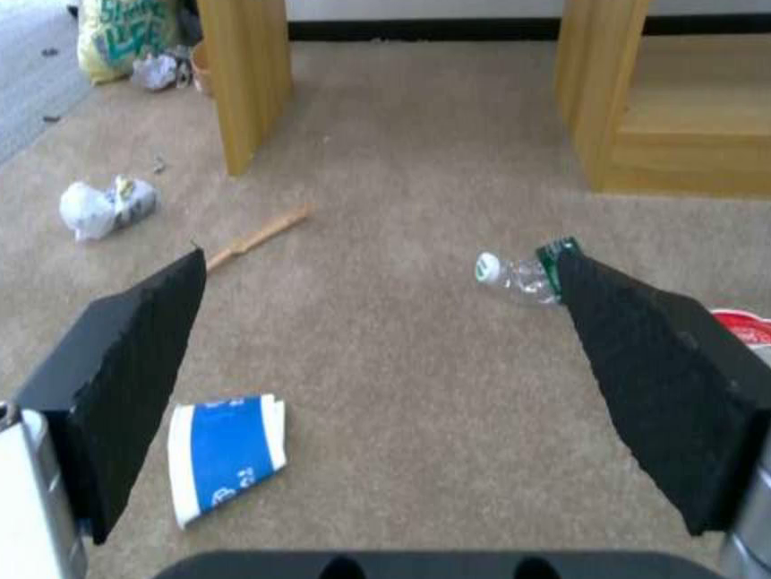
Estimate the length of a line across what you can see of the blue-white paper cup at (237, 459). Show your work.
Physical size ≈ 12.1 cm
Edges: (168, 467), (286, 454)
Apparent size = sqrt((286 - 168)^2 + (467 - 454)^2) = 119 px
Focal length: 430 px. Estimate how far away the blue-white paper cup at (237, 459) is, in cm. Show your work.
Distance from the camera = focal length * physical size / apparent size = 430 * 12.1 / 119 = 43.7 cm
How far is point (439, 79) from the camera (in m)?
1.10
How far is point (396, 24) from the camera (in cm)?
127.9
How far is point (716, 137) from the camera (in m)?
0.66
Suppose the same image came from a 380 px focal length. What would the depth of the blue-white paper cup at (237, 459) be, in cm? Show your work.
Distance from the camera = focal length * physical size / apparent size = 380 * 12.1 / 119 = 38.6 cm
